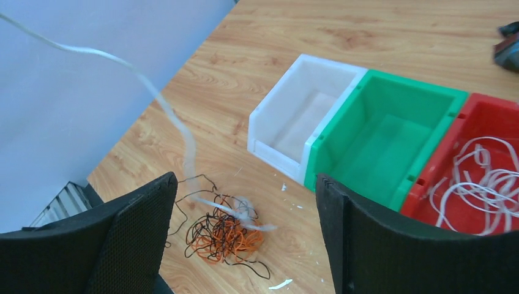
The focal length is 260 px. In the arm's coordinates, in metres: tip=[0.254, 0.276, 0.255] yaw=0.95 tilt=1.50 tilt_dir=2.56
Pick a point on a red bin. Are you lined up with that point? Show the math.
Red bin: pixel (489, 104)
Where the gripper would land if lowered vertically: (329, 265)
Gap right in the image ≈ 0.205 m
Gap up in the image ≈ 0.127 m
Image right, in the arm's axes = (cos(yaw), sin(yaw)) = (cos(0.95), sin(0.95)) = (0.582, 0.813)
Image up, in the arm's axes = (-sin(yaw), cos(yaw)) = (-0.813, 0.582)
Move = gap right · image right + gap up · image up = 0.205 · (0.582, 0.813) + 0.127 · (-0.813, 0.582) = (0.016, 0.241) m
Goal = tip + move = (0.254, 0.276) + (0.016, 0.241) = (0.270, 0.517) m
Length of the move = √(0.016² + 0.241²) = 0.242 m
Lined up (within 0.02 m)? 0.242 ≥ 0.02, so no
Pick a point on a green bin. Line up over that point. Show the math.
Green bin: pixel (379, 147)
Where the gripper would land if lowered vertically: (329, 265)
Gap right in the image ≈ 0.097 m
Gap up in the image ≈ 0.151 m
Image right, in the arm's axes = (cos(yaw), sin(yaw)) = (cos(0.95), sin(0.95)) = (0.582, 0.813)
Image up, in the arm's axes = (-sin(yaw), cos(yaw)) = (-0.813, 0.582)
Move = gap right · image right + gap up · image up = 0.097 · (0.582, 0.813) + 0.151 · (-0.813, 0.582) = (-0.066, 0.167) m
Goal = tip + move = (0.254, 0.276) + (-0.066, 0.167) = (0.188, 0.443) m
Length of the move = √((-0.066)² + 0.167²) = 0.180 m
Lined up before the move (within 0.02 m)? 0.180 ≥ 0.02, so no
